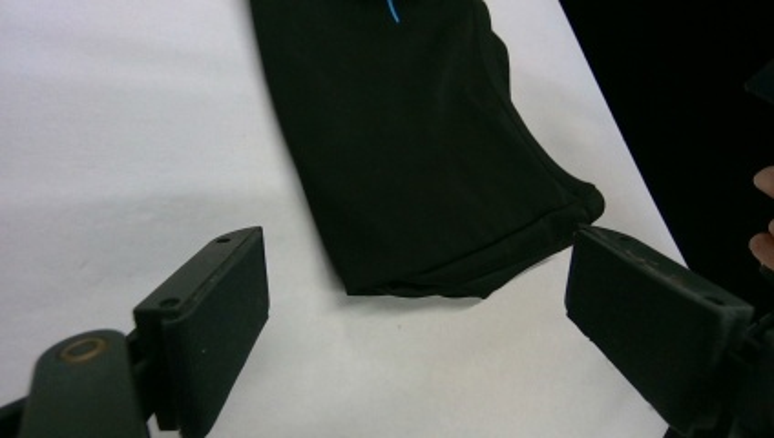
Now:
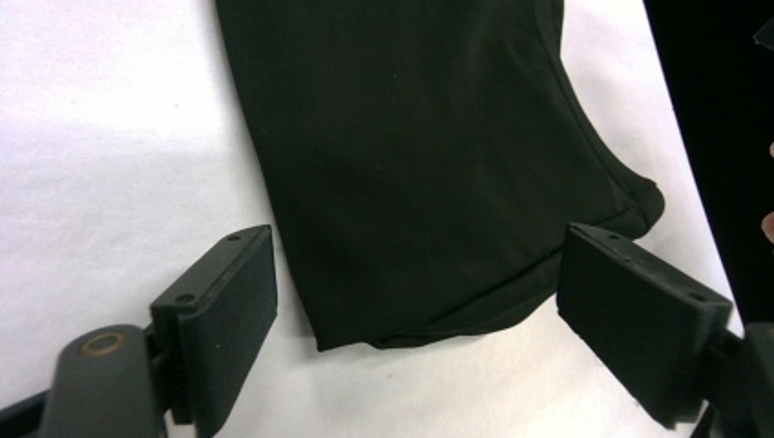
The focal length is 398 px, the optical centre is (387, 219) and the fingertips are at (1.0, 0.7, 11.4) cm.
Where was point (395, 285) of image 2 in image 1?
[398, 249]
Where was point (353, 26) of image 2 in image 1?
[355, 81]
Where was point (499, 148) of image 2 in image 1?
[466, 160]
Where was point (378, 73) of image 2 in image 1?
[374, 111]
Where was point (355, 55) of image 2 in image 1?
[357, 100]
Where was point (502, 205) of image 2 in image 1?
[472, 198]
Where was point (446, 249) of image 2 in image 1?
[432, 225]
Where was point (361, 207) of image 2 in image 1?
[369, 197]
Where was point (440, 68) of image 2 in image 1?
[418, 107]
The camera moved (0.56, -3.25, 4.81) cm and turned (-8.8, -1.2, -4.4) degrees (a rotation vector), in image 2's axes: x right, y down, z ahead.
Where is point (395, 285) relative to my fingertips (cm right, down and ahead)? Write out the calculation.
Match in image 1: (398, 249)
Lens distortion: small
Without the rotation = (398, 249) rotated by (8.8, 1.2, 4.4) degrees = (406, 189)
Shift in y = 189 - 285 = -96 px
Pixels from centre = 189 - 219 = -30 px
Depth = (focal length * move down - pixels from centre * move ahead) / shift = (398 * (-3.25) - (-30) * 4.81) / (-96) = (-1293.5 - (-144.3)) / (-96) = -1149.2 / (-96) = 12.0 cm
Right of the camera = (x - centre x) * depth / focal length = (395 - 387) * 12.0 / 398 = 0.2 cm
Down from the camera = (y - centre y) * depth / focal length = (285 - 219) * 12.0 / 398 = 2.0 cm
Offset = (right, down, depth) - fingertips = (0.2, 2.0, 12.0) - (1.0, 0.7, 11.4) = (-0.8, 1.3, 0.6) cm
Between the fingers? maybe
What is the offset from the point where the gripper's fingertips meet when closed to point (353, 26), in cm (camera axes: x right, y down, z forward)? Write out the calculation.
Match in image 1: (355, 81)
Lens distortion: small
Without the rotation = (355, 81) rotated by (8.8, 1.2, 4.4) degrees = (375, 6)
Shift in x = 375 - 353 = 22 px
Pixels from centre = 375 - 387 = -12 px
Depth = (focal length * move right - pixels from centre * move ahead) / shift = (398 * 0.56 - (-12) * 4.81) / 22 = (222.88 - (-57.72)) / 22 = 280.6 / 22 = 12.8 cm
Right of the camera = (x - centre x) * depth / focal length = (353 - 387) * 12.8 / 398 = -1.1 cm
Down from the camera = (y - centre y) * depth / focal length = (26 - 219) * 12.8 / 398 = -6.2 cm
Offset = (right, down, depth) - fingertips = (-1.1, -6.2, 12.8) - (1.0, 0.7, 11.4) = (-2.1, -6.9, 1.4) cm
Between the fingers? no
